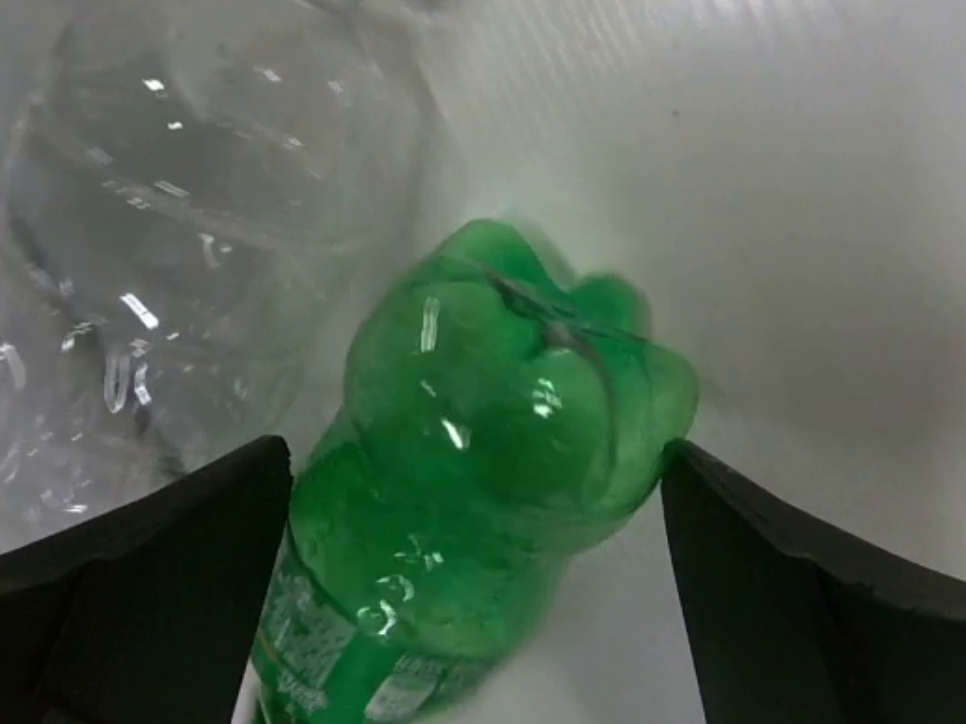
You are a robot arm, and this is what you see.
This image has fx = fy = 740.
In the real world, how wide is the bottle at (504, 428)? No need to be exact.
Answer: To fit around the bottle at (504, 428), the fingers should spread 59 millimeters.
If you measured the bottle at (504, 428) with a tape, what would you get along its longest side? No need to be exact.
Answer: Judging from the image, the bottle at (504, 428) is about 113 millimeters long.
